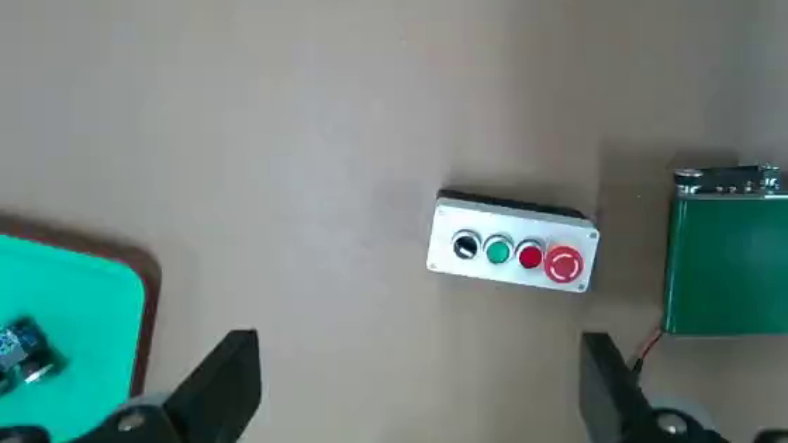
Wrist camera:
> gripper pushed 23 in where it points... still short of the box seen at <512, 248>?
Nope
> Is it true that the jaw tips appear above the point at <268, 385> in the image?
Yep
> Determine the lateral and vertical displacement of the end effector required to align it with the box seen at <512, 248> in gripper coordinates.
6.2 cm right; 8.5 cm down
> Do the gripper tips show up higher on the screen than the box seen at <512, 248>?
Nope
